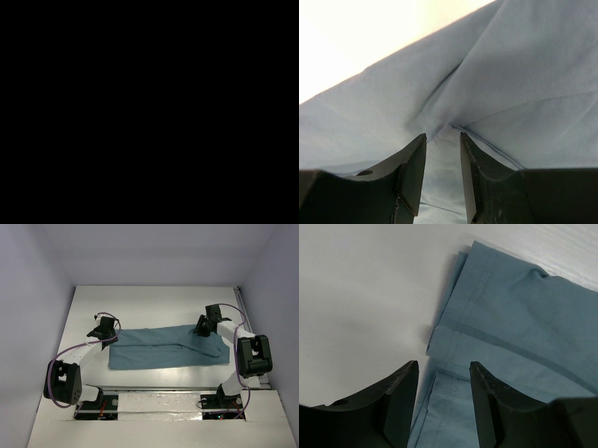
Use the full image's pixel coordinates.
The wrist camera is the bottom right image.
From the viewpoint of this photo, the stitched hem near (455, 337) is 18.9 centimeters away.
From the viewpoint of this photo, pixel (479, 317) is 19.2 centimeters away.
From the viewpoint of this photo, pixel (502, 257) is 17.8 centimeters away.
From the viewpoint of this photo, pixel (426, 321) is 19.7 centimeters away.
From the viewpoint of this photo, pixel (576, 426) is 3.0 centimeters away.
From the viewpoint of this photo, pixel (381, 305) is 19.3 centimeters away.
